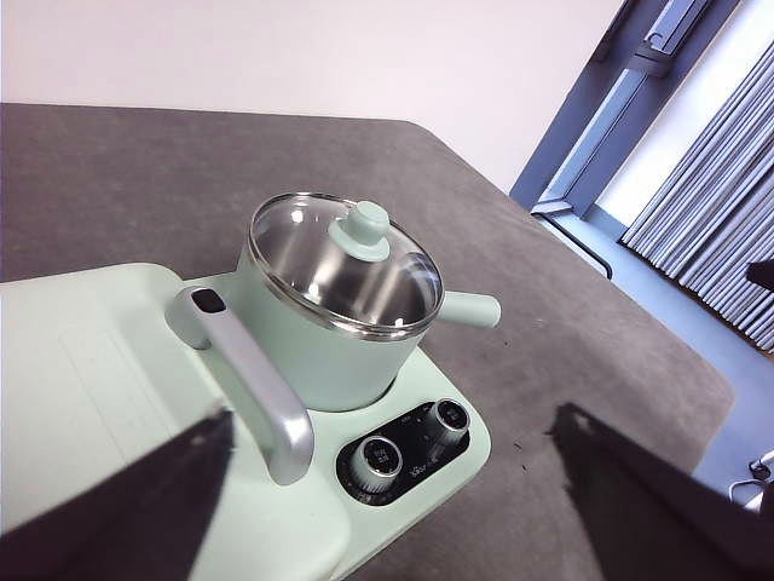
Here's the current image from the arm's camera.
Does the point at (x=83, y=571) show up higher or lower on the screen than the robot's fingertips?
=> lower
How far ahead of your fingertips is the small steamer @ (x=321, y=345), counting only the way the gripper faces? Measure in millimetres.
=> 227 mm
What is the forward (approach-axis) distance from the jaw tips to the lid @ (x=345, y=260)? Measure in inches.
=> 11.1 in
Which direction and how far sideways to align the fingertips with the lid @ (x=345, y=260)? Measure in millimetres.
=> left 39 mm
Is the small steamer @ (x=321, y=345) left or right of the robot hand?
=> left
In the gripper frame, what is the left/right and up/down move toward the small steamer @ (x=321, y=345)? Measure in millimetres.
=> left 52 mm, then down 92 mm
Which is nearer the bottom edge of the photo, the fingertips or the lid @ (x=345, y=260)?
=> the fingertips
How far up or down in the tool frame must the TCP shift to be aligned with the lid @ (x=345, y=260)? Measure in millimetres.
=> down 50 mm
